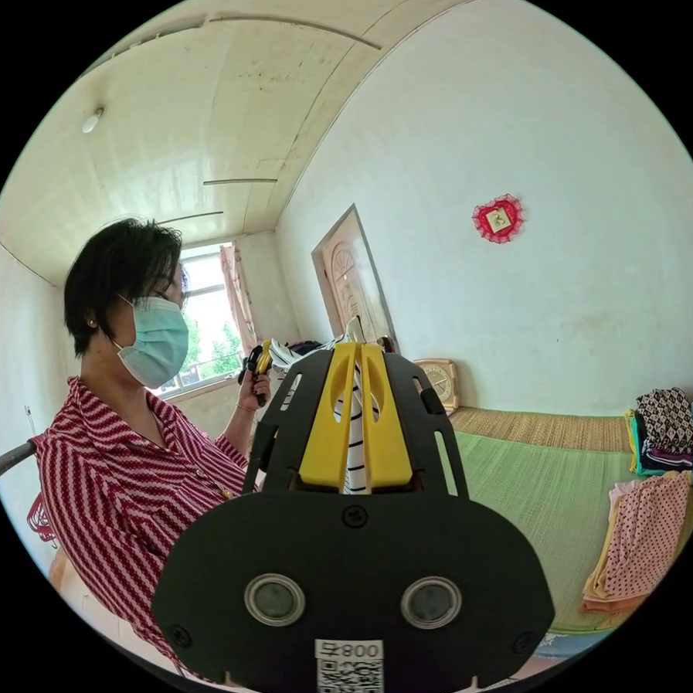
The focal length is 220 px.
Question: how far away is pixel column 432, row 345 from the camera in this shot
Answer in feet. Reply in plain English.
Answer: I'd estimate 4.2 feet.

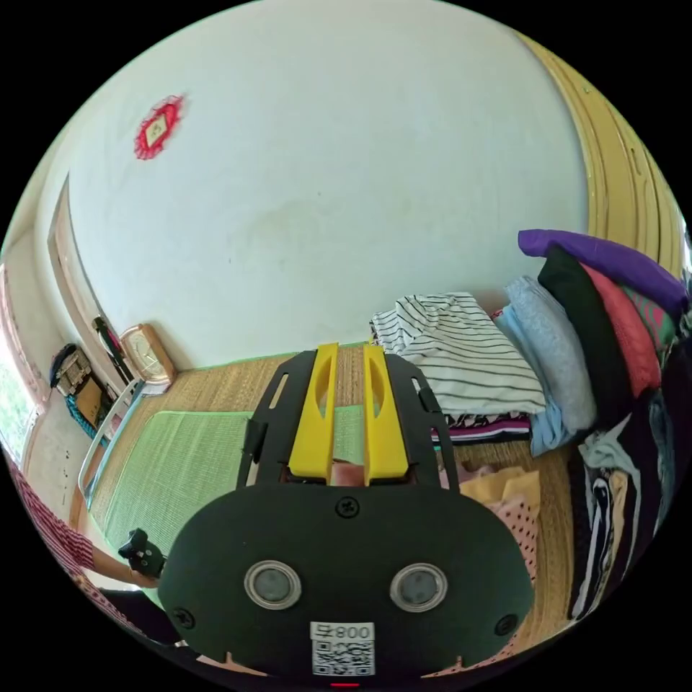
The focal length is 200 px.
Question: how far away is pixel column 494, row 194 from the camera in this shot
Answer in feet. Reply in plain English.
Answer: I'd estimate 1.2 feet.

